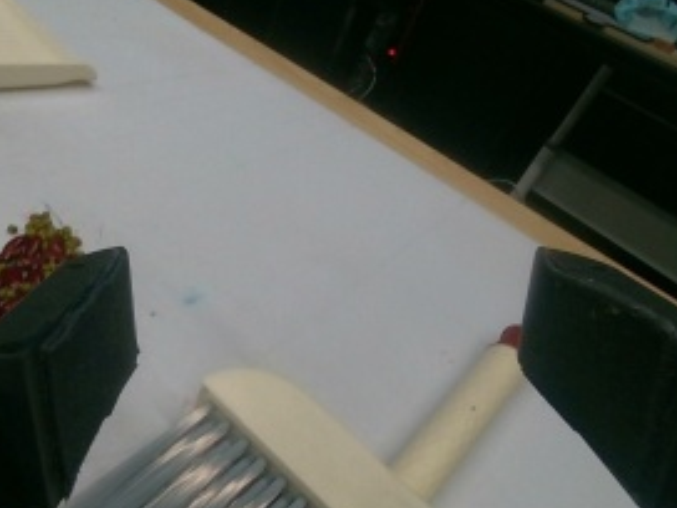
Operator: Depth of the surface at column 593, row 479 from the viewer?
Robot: Estimated at 27.1 cm.
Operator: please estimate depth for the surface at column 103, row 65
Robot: About 40.8 cm.
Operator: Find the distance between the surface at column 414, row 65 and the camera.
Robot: 192.4 cm.
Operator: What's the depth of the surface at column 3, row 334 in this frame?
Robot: About 6.4 cm from the camera.
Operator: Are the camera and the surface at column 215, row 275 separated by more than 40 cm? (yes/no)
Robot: No
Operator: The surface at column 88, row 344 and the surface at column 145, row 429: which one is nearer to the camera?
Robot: That would be the surface at column 88, row 344.
